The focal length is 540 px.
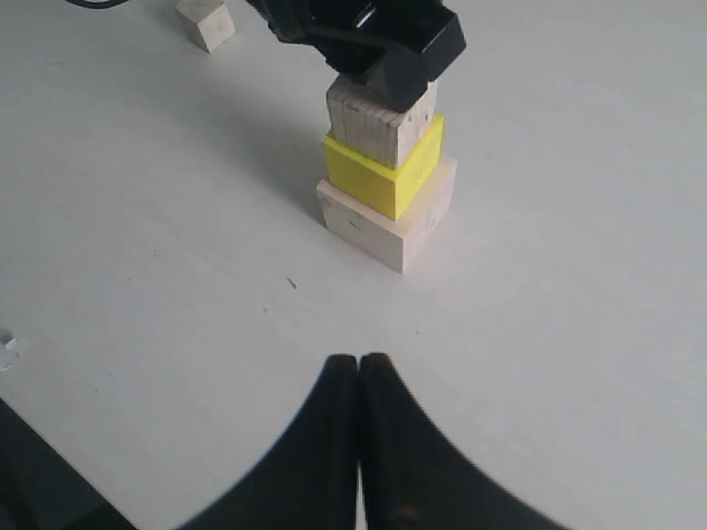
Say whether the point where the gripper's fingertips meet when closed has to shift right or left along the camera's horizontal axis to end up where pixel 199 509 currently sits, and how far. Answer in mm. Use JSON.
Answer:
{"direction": "left", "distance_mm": 116}

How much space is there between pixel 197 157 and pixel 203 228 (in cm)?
8.0

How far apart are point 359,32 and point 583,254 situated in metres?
0.300

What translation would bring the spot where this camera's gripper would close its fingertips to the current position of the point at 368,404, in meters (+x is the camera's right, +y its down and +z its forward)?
(0.001, -0.006, -0.027)

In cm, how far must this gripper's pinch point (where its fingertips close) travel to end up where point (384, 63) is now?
19.4

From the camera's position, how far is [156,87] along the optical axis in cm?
58.5

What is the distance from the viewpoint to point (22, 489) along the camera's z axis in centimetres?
43.4

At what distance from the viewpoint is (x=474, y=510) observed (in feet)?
0.204

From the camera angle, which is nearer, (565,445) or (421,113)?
(421,113)

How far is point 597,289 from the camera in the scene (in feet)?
1.480

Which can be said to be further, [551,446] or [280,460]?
[551,446]

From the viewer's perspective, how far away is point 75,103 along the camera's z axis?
1.926 feet

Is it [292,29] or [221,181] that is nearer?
[292,29]

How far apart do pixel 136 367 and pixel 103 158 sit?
0.728 ft

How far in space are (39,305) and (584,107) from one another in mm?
538

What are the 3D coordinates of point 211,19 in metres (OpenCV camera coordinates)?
(-0.145, -0.234, 0.571)

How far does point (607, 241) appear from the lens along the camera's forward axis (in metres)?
0.468

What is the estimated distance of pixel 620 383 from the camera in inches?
16.53

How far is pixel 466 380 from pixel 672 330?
16.6 cm

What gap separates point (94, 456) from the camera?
43.8 cm

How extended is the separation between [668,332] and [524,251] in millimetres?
125

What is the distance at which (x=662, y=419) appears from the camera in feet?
1.336

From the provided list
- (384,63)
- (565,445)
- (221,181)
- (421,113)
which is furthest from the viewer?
(221,181)

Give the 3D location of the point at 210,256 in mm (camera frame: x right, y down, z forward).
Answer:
(-128, 12, 498)

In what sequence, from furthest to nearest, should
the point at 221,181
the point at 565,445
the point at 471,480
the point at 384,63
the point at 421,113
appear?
1. the point at 221,181
2. the point at 565,445
3. the point at 421,113
4. the point at 384,63
5. the point at 471,480

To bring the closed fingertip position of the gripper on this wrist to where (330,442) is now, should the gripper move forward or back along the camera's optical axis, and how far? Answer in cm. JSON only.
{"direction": "back", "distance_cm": 4.0}

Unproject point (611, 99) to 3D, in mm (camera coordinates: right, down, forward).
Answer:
(249, -138, 525)
